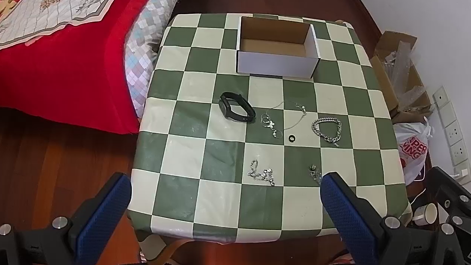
### I'm about to grab the black smartwatch. How wide is it?
7.4 cm

### In this picture, how far from the camera is the red cover?
53.3 cm

### In terms of distance to the camera, which is greater: the cardboard box located at (271,47) or the black smartwatch?
the cardboard box

